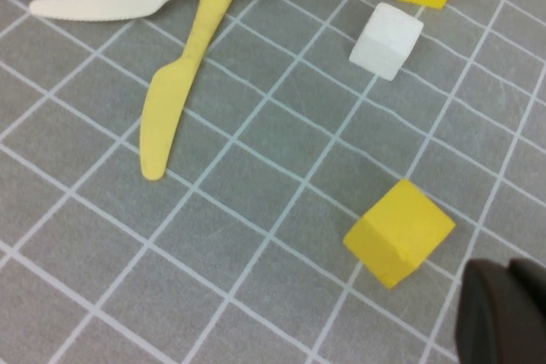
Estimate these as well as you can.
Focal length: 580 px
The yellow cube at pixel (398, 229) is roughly 4.8 cm across.
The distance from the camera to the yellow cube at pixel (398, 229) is 28.1 cm.
